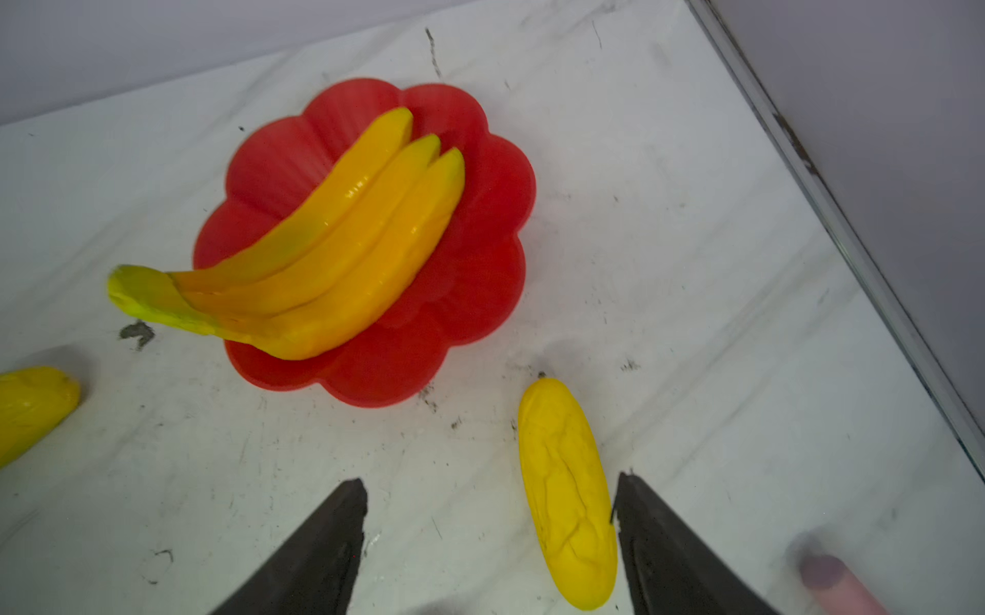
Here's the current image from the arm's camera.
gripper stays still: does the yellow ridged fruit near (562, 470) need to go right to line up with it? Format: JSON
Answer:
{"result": false}
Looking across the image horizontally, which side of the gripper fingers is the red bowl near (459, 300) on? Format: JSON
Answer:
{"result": "left"}
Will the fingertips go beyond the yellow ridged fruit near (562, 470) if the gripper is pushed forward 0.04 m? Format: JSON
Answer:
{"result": false}
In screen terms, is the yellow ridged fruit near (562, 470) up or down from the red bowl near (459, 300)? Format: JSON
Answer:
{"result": "down"}
